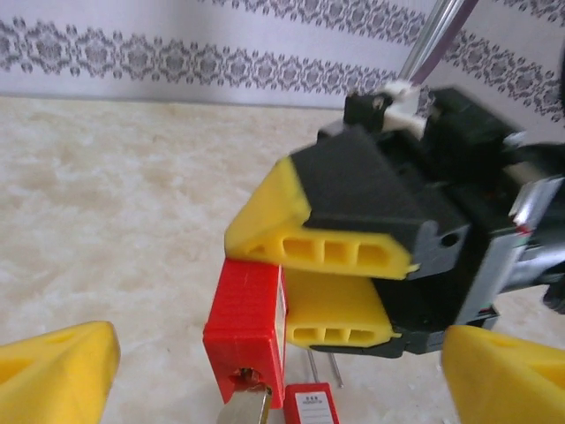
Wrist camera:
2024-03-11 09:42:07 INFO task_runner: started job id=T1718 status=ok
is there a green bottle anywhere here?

no, there isn't

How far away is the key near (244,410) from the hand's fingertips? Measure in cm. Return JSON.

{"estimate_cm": 2.4}

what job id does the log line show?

the job id in the log is T1718.

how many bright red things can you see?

two

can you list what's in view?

black and yellow grippers, red blocky objects, a metal piece in a slot, thin metal rods, a pale surface, patterned wall

